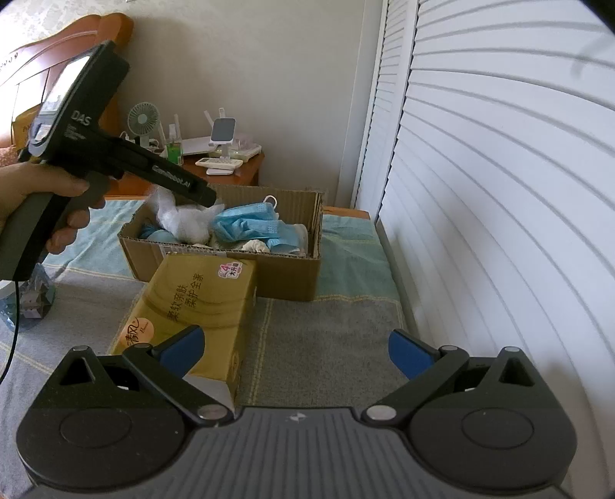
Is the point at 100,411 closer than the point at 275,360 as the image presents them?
Yes

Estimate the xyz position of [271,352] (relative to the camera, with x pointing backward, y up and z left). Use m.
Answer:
(-0.253, -0.082, 0.024)

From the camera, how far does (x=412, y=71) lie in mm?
340

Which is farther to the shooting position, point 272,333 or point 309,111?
point 309,111

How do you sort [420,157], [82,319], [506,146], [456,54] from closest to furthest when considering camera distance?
1. [506,146]
2. [456,54]
3. [82,319]
4. [420,157]

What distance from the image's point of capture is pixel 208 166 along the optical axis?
2.370ft

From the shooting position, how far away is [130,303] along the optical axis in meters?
0.28

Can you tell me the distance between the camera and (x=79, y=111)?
131 millimetres

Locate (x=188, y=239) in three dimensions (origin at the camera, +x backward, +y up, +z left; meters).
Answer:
(-0.302, 0.027, 0.121)

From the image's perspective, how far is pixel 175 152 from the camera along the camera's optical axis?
733 mm

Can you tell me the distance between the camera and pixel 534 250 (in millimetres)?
133

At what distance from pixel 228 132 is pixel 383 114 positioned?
1.343 ft

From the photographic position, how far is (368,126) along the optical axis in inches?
31.10

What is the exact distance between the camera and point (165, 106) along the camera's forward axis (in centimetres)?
82.6

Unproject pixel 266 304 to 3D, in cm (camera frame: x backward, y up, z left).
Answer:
(-30.0, -4.4, 3.3)

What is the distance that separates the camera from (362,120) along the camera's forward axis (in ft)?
2.72

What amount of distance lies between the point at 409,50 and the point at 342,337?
427 millimetres

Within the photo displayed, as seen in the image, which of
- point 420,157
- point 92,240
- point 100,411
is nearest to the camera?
point 100,411

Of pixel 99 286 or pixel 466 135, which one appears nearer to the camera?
pixel 466 135

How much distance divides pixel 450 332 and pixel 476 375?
0.580 ft

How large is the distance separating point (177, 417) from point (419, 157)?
0.38 m

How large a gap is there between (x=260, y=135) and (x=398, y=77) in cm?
61.3

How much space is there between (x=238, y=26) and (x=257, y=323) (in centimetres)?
91.9
